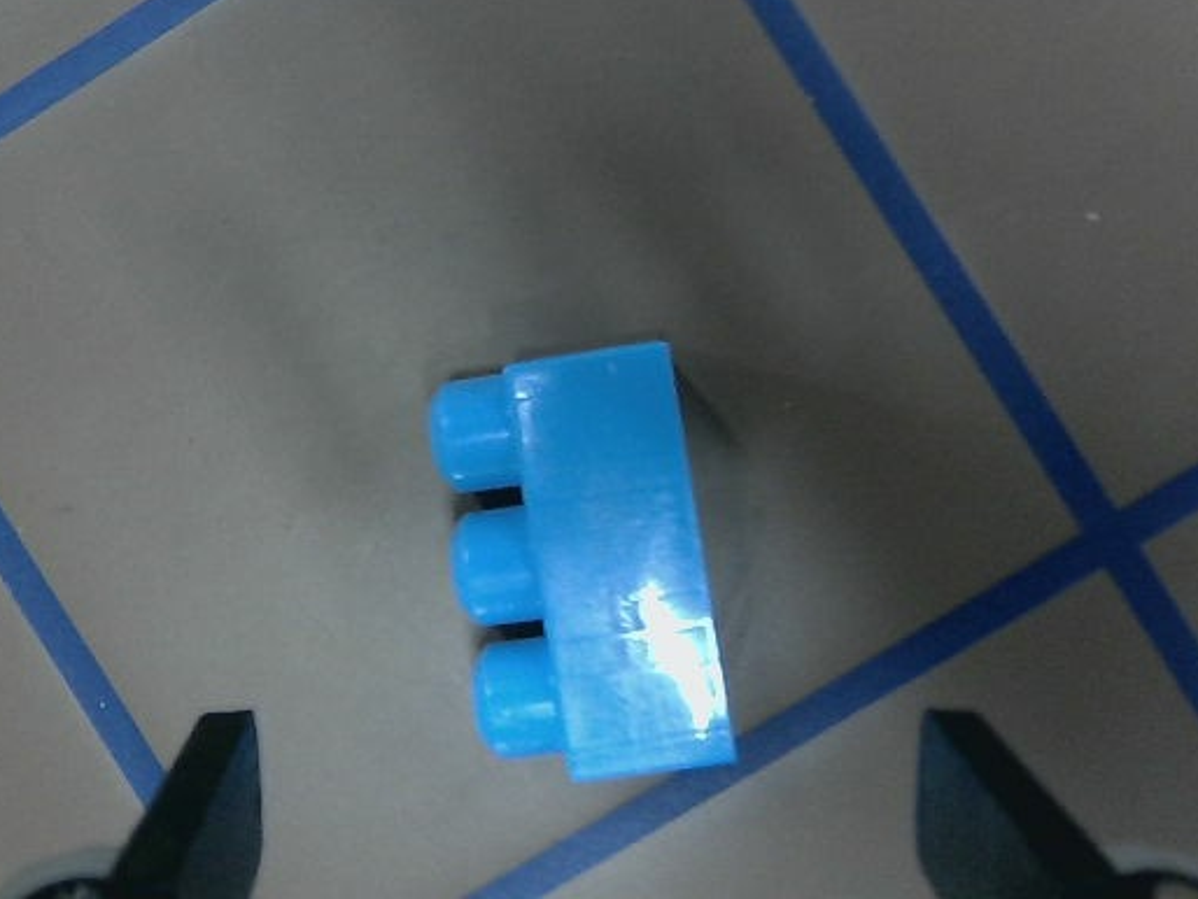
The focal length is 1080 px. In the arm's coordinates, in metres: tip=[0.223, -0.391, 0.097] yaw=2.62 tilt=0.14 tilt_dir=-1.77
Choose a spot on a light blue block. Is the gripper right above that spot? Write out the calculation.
Light blue block: at (602, 574)
Spot straight below the gripper: (589, 622)
Gap right in the picture: about 0.002 m
Gap up in the picture: about 0.010 m
Picture right, in the arm's axes = (cos(yaw), sin(yaw)) = (cos(2.62), sin(2.62)) = (-0.867, 0.498)
Picture up, in the arm's axes = (-sin(yaw), cos(yaw)) = (-0.498, -0.867)
Move = gap right * picture right + gap up * picture up = 0.002 * (-0.867, 0.498) + 0.010 * (-0.498, -0.867) = (-0.007, -0.008) m
Goal = tip + move = (0.223, -0.391) + (-0.007, -0.008) = (0.216, -0.399) m
Distance to move = sqrt((-0.007)^2 + (-0.008)^2) = 0.011 m
Lined up (within 0.02 m)? 0.011 < 0.02, so yes
